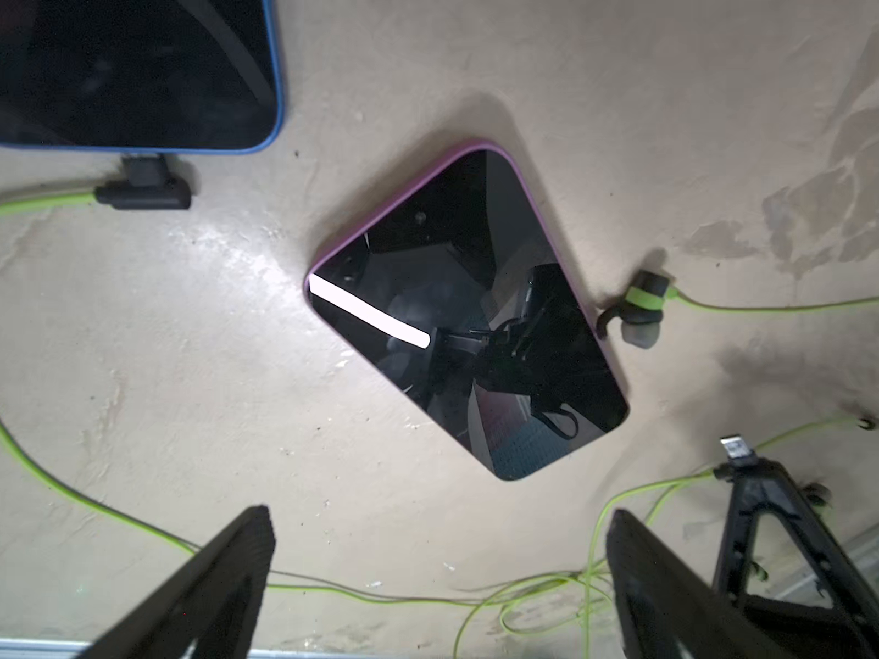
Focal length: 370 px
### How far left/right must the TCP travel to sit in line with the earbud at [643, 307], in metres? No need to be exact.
0.07 metres right

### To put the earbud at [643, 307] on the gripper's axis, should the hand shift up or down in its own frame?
up

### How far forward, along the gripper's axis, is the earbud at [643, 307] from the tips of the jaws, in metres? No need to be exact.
0.06 metres

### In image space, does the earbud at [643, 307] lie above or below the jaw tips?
above

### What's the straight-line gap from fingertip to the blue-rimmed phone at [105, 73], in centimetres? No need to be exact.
12 centimetres

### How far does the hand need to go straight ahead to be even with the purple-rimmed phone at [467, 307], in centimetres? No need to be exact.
5 centimetres

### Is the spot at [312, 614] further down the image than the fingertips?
yes

